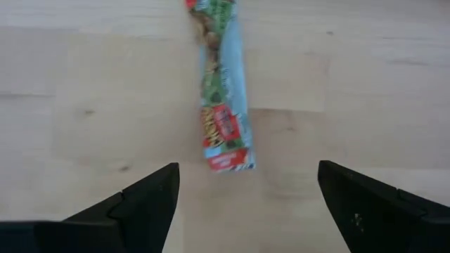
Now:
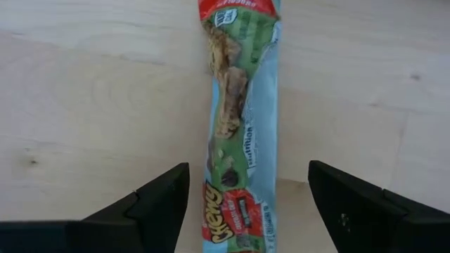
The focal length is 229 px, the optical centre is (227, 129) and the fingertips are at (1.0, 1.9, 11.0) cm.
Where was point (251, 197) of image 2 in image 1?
[230, 111]
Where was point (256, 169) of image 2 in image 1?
[232, 97]
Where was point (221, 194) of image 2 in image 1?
[211, 108]
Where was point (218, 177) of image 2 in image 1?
[208, 99]
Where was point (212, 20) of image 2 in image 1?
[194, 7]
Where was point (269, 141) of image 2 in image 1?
[239, 79]
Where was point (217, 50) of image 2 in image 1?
[200, 24]
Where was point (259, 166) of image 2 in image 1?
[234, 96]
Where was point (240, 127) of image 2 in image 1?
[219, 68]
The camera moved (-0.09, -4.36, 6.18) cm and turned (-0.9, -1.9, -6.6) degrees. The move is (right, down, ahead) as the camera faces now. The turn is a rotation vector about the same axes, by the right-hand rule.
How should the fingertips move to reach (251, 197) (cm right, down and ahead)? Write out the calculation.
Match in image 1: (230, 111)
Lens distortion: small
With the camera's turn undone = (230, 111) rotated by (0.9, 1.9, 6.6) degrees = (240, 108)
Parallax in y = 108 - 197 = -89 px
Pixels from centre = 108 - 129 = -21 px
Depth = (focal length * move down - pixels from centre * move ahead) / parallax = (229 * (-4.36) - (-21) * 6.18) / (-89) = (-998.44 - (-129.78)) / (-89) = -868.66 / (-89) = 9.8 cm
Right of the camera = (x - centre x) * depth / focal length = (251 - 227) * 9.8 / 229 = 1.0 cm
Down from the camera = (y - centre y) * depth / focal length = (197 - 129) * 9.8 / 229 = 2.9 cm
From the fingertips = (right, down, depth) - fingertips = (1.0, 2.9, 9.8) - (1.0, 1.9, 11.0) = (0.0, 1.0, -1.2) cm
Would the fingertips close on that exact spot? yes
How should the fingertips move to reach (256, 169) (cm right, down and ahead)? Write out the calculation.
Match in image 1: (232, 97)
Lens distortion: small
With the camera's turn undone = (232, 97) rotated by (0.9, 1.9, 6.6) degrees = (243, 95)
Parallax in y = 95 - 169 = -74 px
Pixels from centre = 95 - 129 = -34 px
Depth = (focal length * move down - pixels from centre * move ahead) / parallax = (229 * (-4.36) - (-34) * 6.18) / (-74) = (-998.44 - (-210.12)) / (-74) = -788.32 / (-74) = 10.7 cm
Right of the camera = (x - centre x) * depth / focal length = (256 - 227) * 10.7 / 229 = 1.4 cm
Down from the camera = (y - centre y) * depth / focal length = (169 - 129) * 10.7 / 229 = 1.9 cm
From the fingertips = (right, down, depth) - fingertips = (1.4, 1.9, 10.7) - (1.0, 1.9, 11.0) = (0.4, 0.0, -0.3) cm
Would the fingertips close on that exact spot? yes
